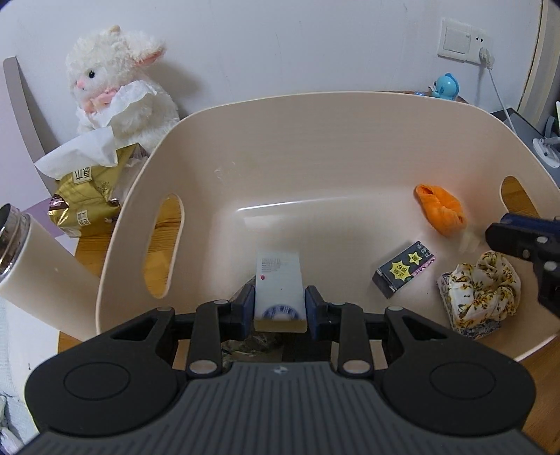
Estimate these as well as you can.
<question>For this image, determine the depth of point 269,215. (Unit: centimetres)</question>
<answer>25.6 centimetres.</answer>
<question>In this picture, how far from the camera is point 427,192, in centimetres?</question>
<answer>23.7 centimetres.</answer>
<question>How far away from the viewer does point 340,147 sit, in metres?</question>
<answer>0.217 metres.</answer>
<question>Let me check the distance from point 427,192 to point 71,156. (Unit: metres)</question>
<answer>0.391 metres.</answer>
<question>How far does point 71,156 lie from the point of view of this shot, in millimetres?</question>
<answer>216 millimetres.</answer>
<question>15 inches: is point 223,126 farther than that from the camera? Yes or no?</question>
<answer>No.</answer>
